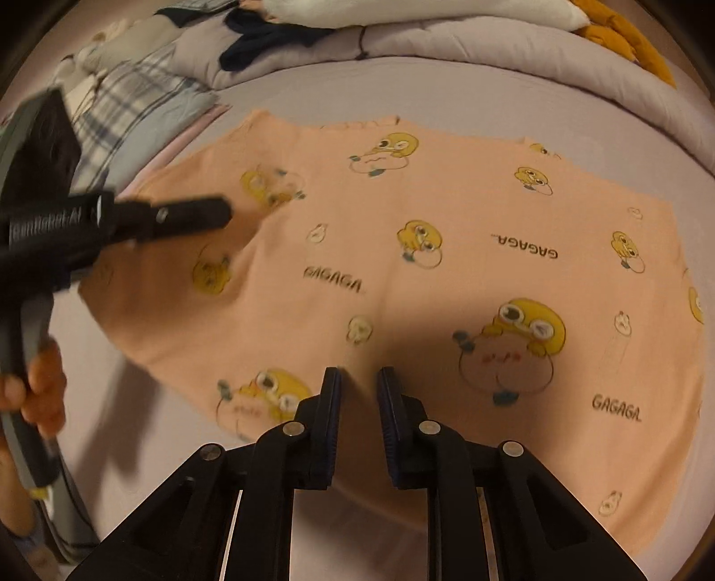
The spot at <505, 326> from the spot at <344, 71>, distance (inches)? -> roughly 14.5 inches
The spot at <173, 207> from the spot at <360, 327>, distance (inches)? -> roughly 4.4 inches
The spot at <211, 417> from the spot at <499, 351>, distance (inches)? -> roughly 4.8 inches
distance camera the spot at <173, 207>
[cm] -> roughly 11.2 centimetres
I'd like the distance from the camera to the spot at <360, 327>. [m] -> roughly 0.103 metres
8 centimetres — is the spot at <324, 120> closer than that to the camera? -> no
